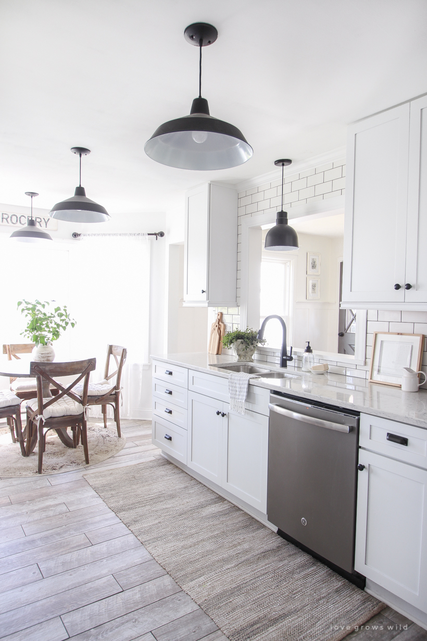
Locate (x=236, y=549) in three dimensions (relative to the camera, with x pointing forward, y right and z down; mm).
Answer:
(2312, 135, 1330)

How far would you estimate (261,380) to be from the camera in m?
2.58

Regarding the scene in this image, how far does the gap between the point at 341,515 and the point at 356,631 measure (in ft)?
1.50

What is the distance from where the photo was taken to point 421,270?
208 cm

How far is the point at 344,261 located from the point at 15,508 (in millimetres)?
2783

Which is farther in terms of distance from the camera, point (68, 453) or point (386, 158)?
point (68, 453)

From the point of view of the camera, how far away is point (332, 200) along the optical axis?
116 inches

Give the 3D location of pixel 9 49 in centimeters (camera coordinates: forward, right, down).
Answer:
(185, -95, -126)

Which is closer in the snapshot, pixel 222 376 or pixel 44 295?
pixel 222 376

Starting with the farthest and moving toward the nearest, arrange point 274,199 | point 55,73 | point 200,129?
point 274,199 → point 55,73 → point 200,129

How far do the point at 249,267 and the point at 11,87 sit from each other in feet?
7.48

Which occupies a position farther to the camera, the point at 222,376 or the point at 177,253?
the point at 177,253

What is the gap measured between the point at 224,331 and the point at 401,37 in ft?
9.03

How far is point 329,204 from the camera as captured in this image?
2.97 meters

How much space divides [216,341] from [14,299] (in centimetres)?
276

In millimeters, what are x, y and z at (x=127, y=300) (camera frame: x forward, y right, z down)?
(5117, -1104, -258)

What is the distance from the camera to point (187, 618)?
1777 millimetres

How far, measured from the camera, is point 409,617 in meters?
1.79

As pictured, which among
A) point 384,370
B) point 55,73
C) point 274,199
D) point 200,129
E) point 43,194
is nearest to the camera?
point 200,129

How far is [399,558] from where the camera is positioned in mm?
1744

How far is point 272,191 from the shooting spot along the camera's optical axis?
11.5 feet

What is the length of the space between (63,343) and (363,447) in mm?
4394

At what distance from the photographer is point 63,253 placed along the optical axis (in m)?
5.31
